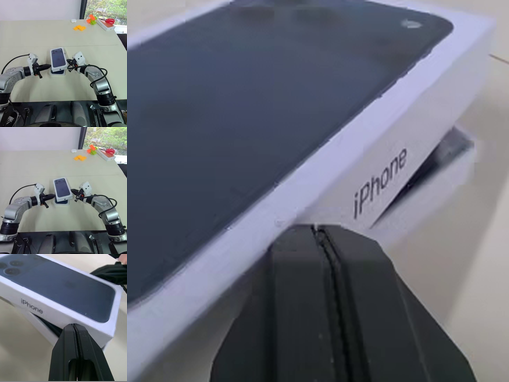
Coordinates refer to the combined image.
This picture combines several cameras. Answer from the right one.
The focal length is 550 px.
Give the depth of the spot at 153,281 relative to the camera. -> The depth is 8.5 cm.
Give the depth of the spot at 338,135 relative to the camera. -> The depth is 12.0 cm.
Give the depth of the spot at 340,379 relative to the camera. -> The depth is 6.2 cm.
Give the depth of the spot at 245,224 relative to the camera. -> The depth is 9.7 cm.
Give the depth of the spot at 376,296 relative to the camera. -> The depth is 7.3 cm.
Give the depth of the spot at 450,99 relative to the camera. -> The depth is 15.4 cm.
